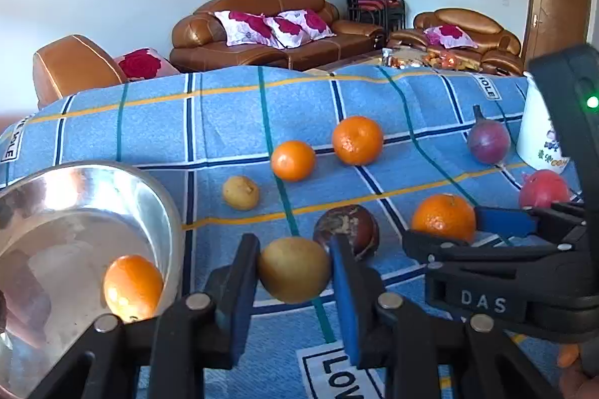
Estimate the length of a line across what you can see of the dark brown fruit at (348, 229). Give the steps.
Real size ≈ 4.1 cm
Opposite edges: (318, 219), (379, 239)
Size in pixels = sqrt((379 - 318)^2 + (239 - 219)^2) = 64 px
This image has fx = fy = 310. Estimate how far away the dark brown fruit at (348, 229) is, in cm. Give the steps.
Depth = focal length * real size / size in pixels = 310 * 4.1 / 64 = 19.9 cm
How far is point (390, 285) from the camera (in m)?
0.17
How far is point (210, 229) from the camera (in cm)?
21.6
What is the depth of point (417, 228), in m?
0.19
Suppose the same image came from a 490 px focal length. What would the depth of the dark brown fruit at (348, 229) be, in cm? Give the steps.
Depth = focal length * real size / size in pixels = 490 * 4.1 / 64 = 31.4 cm
